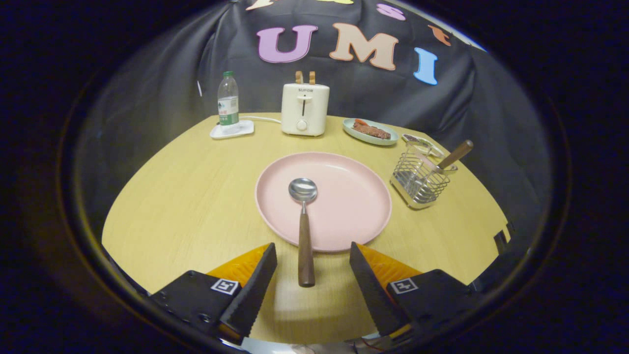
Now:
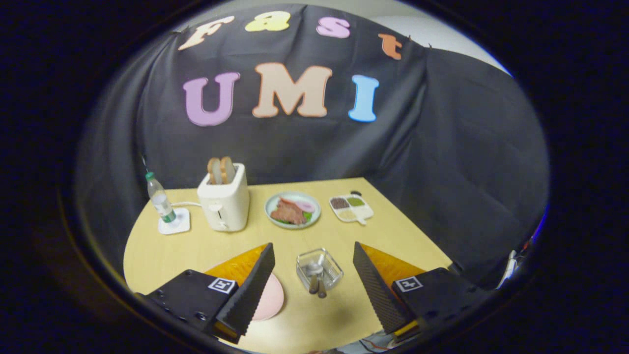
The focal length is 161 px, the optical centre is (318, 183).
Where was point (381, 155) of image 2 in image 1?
[440, 116]
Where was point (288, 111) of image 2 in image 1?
[361, 59]
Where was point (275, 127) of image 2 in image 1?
[348, 70]
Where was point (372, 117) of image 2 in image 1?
[434, 81]
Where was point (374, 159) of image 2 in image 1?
[436, 117]
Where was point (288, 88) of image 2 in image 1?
[362, 43]
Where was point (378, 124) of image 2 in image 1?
[439, 89]
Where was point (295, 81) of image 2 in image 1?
[367, 40]
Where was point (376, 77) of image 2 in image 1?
[434, 53]
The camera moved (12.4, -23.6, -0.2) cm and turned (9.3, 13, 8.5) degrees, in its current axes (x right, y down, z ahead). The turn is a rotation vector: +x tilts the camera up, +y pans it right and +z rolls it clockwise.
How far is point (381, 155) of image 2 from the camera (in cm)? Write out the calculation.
Match in image 1: (440, 116)
Lens distortion: too large to triangulate
Depth by eye ≈ 89.2 cm
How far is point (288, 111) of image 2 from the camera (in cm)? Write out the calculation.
Match in image 1: (361, 59)
Lens distortion: too large to triangulate
Depth by eye ≈ 66.9 cm
